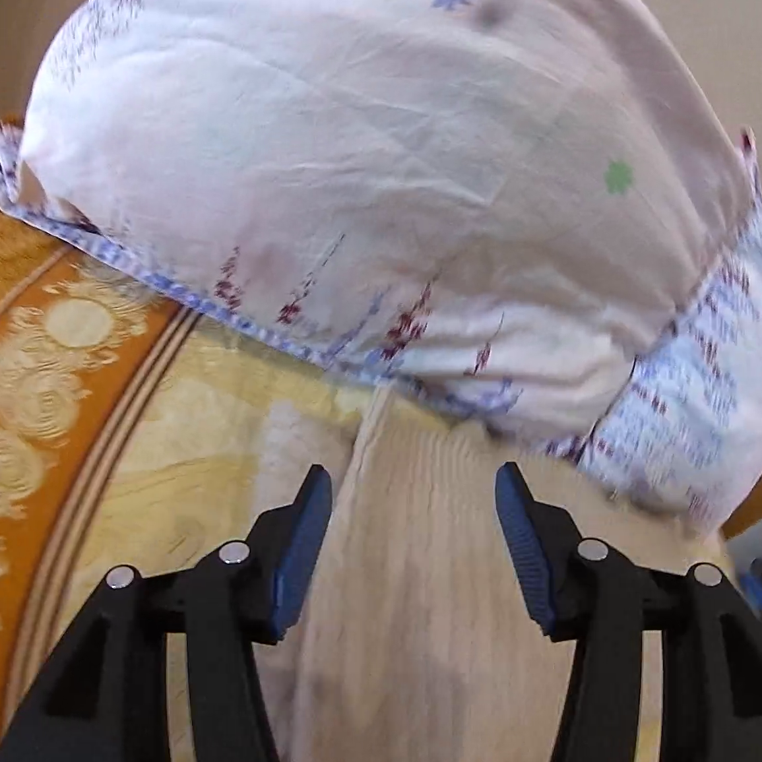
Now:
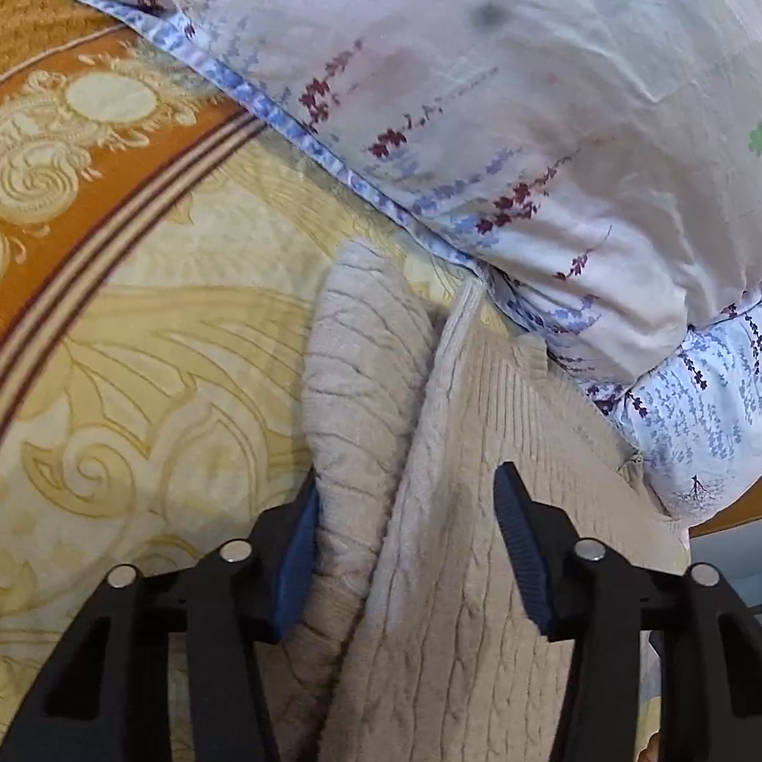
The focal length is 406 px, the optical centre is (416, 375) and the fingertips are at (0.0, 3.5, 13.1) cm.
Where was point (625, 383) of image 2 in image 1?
[581, 433]
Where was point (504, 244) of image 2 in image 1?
[408, 362]
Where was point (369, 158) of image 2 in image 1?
[281, 326]
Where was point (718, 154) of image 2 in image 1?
[576, 215]
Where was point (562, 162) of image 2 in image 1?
[432, 283]
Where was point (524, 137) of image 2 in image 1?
[389, 277]
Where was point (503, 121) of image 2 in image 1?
[366, 273]
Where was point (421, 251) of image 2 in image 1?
[349, 383]
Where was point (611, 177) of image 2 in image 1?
[483, 276]
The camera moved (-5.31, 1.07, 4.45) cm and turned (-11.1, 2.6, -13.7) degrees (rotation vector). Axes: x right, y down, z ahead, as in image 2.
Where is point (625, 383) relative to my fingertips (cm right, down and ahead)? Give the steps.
In image 1: (581, 433)
Lens distortion: too large to triangulate
Estimated depth ≈ 30.8 cm
Right of the camera ≈ 17.6 cm
Down from the camera ≈ 0.7 cm
Offset = (right, down, depth) - fingertips = (17.6, 0.7, 30.8) - (0.0, 3.5, 13.1) = (17.6, -2.8, 17.7) cm
Between the fingers? no
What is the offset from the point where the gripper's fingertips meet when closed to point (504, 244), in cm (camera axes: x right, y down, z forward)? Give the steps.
In image 1: (408, 362)
Lens distortion: small
Corrected for the turn = (408, 362) rotated by (11.1, -2.6, 13.7) degrees = (402, 279)
Shift in x = 402 - 504 = -102 px
Pixels from centre = 402 - 416 = -14 px
Depth = (focal length × move right - pixels from centre × move ahead) / shift = (406 × (-5.31) - (-14) × 4.45) / (-102) = (-2155.86 - (-62.3)) / (-102) = -2093.56 / (-102) = 20.5 cm
Right of the camera ≈ 4.7 cm
Down from the camera ≈ -7.0 cm
Offset = (right, down, depth) - fingertips = (4.7, -7.0, 20.5) - (0.0, 3.5, 13.1) = (4.7, -10.5, 7.4) cm
Between the fingers? no
